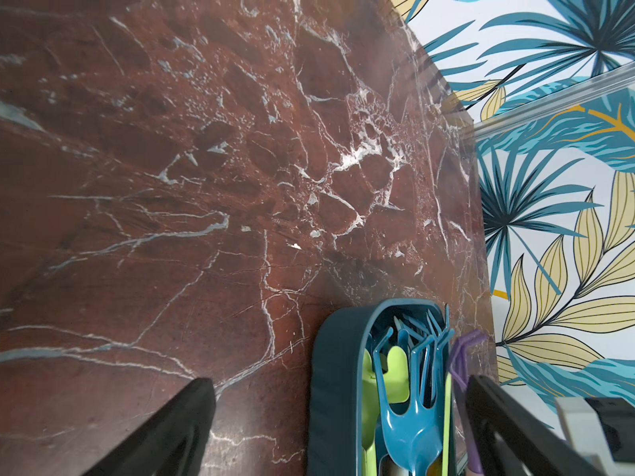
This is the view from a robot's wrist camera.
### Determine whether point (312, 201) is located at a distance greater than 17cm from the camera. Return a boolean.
True

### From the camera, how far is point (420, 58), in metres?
0.504m.

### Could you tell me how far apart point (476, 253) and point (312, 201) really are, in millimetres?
523mm.

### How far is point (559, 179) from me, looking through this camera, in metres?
0.615m.

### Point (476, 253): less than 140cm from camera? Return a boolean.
True

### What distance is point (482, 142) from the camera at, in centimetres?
76.2cm.

